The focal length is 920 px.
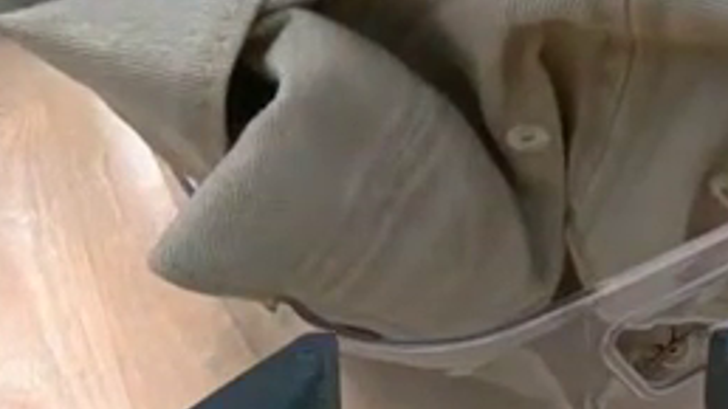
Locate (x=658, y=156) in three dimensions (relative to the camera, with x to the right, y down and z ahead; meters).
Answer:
(0.053, -0.009, 0.159)

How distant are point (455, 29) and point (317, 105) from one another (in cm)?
2.7

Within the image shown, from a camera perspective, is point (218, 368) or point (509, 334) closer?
point (509, 334)

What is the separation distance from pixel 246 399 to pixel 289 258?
76 mm

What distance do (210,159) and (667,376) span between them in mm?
103

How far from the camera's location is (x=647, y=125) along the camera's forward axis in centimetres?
15.6

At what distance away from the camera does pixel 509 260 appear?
0.171 metres

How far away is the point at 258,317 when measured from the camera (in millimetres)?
328

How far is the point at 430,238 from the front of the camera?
0.163 meters

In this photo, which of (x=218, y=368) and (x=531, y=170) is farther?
(x=218, y=368)

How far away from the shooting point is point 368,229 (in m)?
0.160

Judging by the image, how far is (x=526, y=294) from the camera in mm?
175

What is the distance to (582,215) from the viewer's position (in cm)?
16.7

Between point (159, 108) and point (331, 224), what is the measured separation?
0.122ft

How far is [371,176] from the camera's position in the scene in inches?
6.19

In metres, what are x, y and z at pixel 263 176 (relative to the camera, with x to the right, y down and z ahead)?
(-0.016, -0.005, 0.154)

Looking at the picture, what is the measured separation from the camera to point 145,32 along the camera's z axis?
16.3 centimetres

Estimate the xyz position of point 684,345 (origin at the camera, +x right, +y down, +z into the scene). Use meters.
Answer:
(0.067, 0.030, 0.185)

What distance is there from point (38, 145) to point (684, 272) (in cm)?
40.4

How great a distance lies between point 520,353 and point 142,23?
0.297 feet
